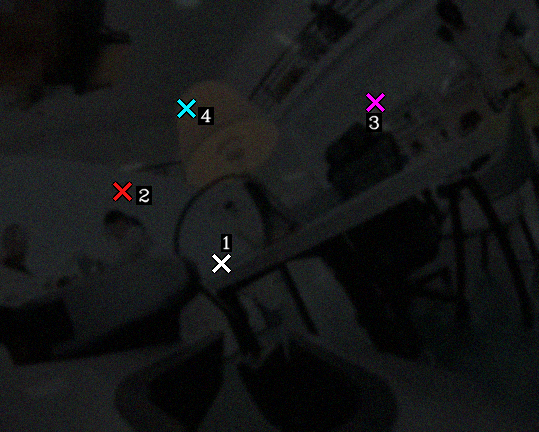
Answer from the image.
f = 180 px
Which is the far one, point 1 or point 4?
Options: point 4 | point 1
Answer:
point 1
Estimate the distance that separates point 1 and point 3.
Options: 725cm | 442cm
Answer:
442cm
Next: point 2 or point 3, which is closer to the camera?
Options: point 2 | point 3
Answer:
point 2
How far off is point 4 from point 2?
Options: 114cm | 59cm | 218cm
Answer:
218cm
